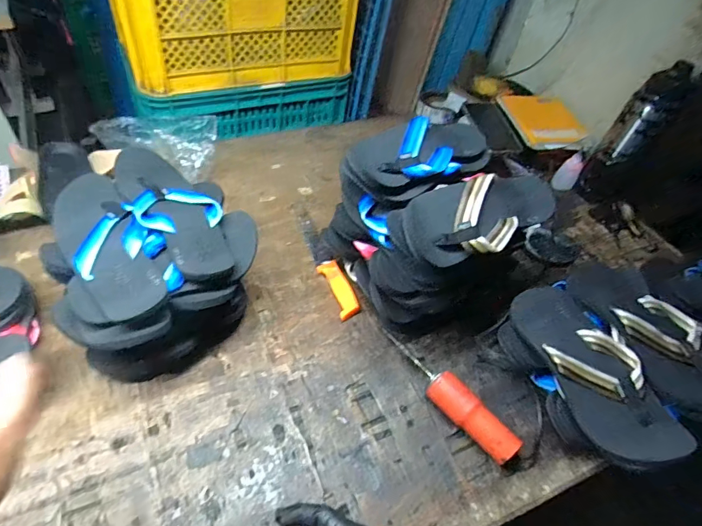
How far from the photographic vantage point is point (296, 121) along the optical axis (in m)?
1.078

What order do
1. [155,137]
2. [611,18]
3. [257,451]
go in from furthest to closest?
[611,18], [155,137], [257,451]

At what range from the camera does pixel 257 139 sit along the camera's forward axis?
101.5cm

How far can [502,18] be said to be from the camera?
1.188 meters

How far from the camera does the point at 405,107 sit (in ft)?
3.688

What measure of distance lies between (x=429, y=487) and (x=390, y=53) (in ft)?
3.288

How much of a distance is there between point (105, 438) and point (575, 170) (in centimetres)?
98.5

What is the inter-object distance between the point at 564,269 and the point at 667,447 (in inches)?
13.02

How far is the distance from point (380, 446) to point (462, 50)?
1026mm

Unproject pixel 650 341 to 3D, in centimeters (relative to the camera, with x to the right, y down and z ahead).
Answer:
(37.9, 10.0, 56.1)

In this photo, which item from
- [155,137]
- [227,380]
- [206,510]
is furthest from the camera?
[155,137]

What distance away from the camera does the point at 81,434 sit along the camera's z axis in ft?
1.643

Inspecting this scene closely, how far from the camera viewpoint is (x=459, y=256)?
1.696 feet

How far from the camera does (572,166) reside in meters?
0.934

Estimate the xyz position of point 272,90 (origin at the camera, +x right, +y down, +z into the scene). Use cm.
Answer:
(-18.8, -40.6, 98.1)

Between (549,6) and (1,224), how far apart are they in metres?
1.222

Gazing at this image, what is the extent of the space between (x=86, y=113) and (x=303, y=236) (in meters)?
1.897

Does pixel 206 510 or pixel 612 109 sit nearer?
pixel 206 510

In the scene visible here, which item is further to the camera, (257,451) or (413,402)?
(413,402)

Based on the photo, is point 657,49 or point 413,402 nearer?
point 413,402

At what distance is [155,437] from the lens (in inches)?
20.14

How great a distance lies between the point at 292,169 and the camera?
0.901 meters

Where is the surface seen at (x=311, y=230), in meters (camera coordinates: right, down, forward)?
(-0.076, -0.060, 0.788)
